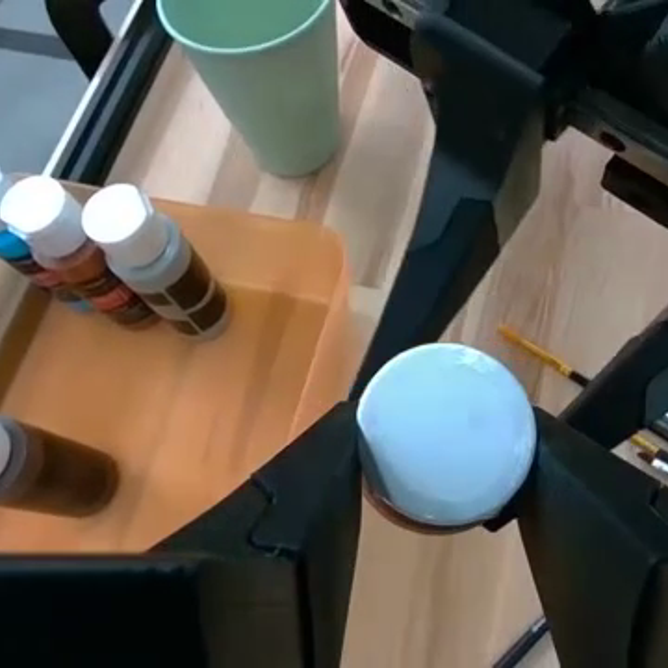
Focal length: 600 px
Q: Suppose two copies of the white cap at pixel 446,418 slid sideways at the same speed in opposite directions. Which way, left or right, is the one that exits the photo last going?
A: left
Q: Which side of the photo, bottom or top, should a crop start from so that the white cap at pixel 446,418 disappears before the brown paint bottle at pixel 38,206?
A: bottom
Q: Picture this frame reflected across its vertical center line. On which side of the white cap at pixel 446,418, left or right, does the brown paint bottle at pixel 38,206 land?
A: right
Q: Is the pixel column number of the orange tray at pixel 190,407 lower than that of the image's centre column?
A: yes
